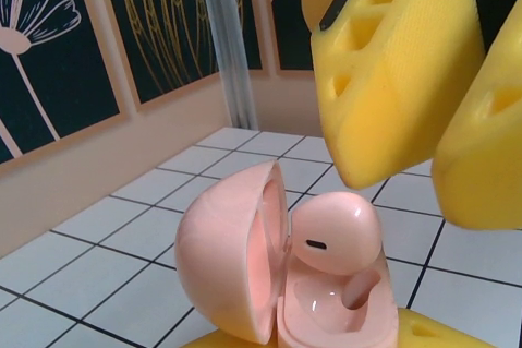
If the lid and the earbud near (336, 227) swapped places, on which side of the lid would the earbud near (336, 227) then be in the image, right or left? Answer: left
Would a photo of the earbud near (336, 227) taken from the same distance as one of the pink charging case near (318, 278) show it smaller? Answer: yes
If a pointer landed on the earbud near (336, 227) when it was meant for the lid, which direction would correct it, left or right? Answer: left
If you need the shorter item, which of the earbud near (336, 227) or the pink charging case near (318, 278) should you not choose? Answer: the pink charging case
